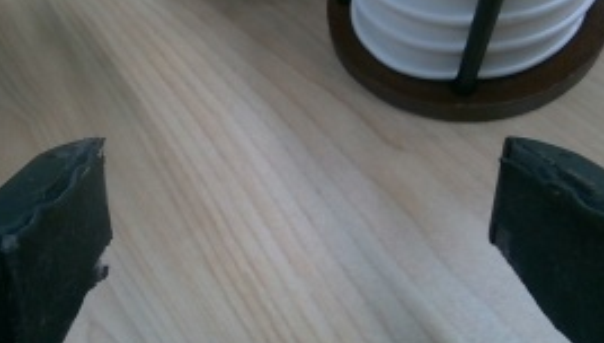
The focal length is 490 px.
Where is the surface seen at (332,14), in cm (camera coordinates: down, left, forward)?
(-6.7, -1.3, 20.7)

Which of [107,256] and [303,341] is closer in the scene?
[303,341]

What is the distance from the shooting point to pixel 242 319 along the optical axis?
16.6cm

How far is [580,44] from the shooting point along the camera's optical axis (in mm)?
179

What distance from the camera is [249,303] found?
0.168m

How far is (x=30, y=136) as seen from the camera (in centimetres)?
21.5

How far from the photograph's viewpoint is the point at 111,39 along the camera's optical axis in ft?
0.770

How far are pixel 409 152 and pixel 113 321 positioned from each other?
0.402 feet

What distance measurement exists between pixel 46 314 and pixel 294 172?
0.406ft

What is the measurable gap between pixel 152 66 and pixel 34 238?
0.171 metres

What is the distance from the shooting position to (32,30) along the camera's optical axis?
0.248 metres

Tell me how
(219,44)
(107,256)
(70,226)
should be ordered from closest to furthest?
(70,226) < (107,256) < (219,44)

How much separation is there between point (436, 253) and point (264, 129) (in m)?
0.080

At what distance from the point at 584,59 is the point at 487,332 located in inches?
3.94

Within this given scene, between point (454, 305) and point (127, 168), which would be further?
point (127, 168)

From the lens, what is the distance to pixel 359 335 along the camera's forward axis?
0.159 meters

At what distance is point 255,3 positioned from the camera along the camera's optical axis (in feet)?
0.755

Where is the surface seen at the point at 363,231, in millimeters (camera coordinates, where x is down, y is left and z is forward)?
(20, -21, 173)

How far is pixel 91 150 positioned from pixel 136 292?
0.102m

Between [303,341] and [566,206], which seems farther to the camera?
[303,341]

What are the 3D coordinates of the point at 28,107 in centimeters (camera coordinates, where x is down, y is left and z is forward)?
(-3.1, 13.2, 22.3)

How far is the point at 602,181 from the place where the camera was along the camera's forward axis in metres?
0.080

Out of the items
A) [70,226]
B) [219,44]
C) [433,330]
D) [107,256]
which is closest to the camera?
[70,226]
